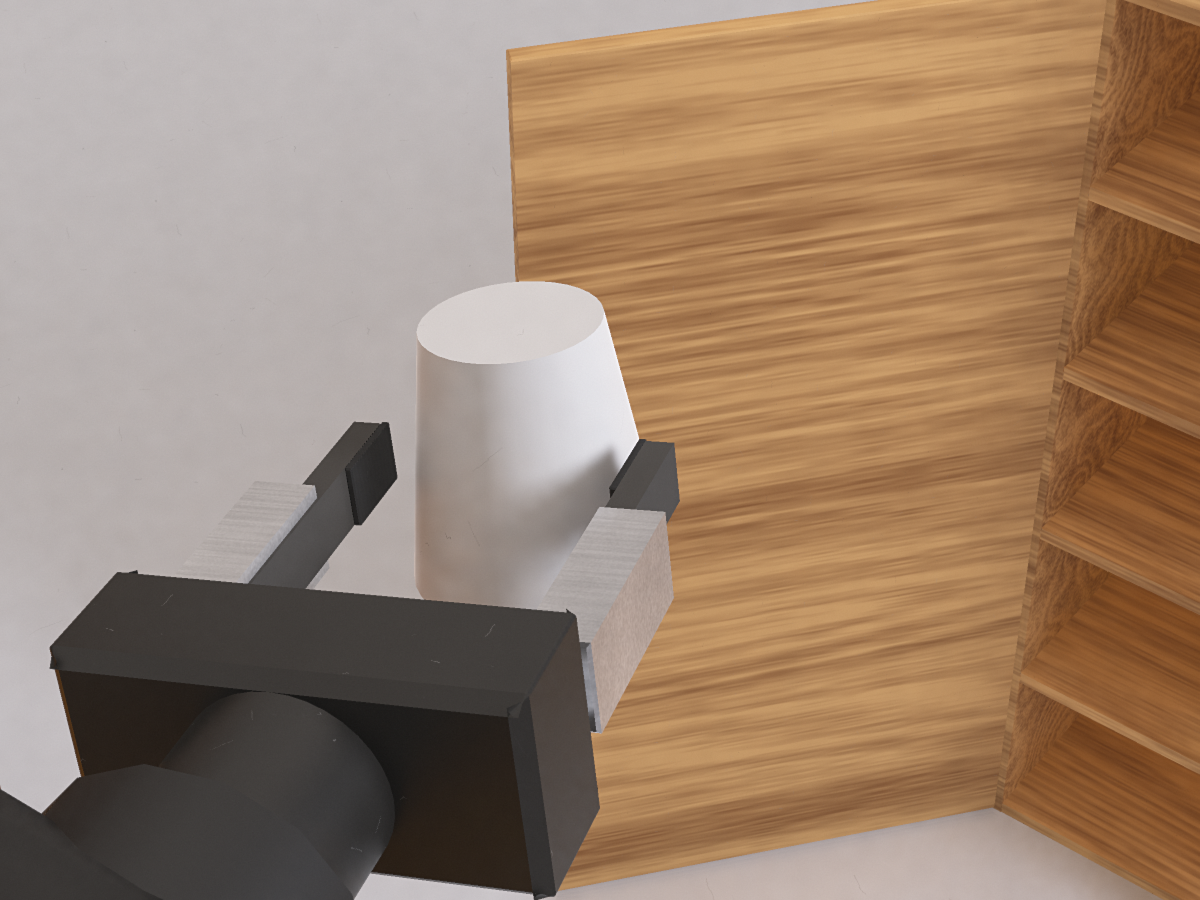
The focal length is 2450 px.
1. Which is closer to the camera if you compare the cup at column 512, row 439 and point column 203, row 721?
point column 203, row 721
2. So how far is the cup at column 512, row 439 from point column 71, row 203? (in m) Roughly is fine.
about 2.0 m
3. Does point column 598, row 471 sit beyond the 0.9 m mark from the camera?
nope
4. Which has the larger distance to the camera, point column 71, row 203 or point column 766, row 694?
point column 71, row 203
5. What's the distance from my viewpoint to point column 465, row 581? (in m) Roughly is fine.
about 0.7 m
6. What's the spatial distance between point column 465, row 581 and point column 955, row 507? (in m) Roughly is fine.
about 1.1 m
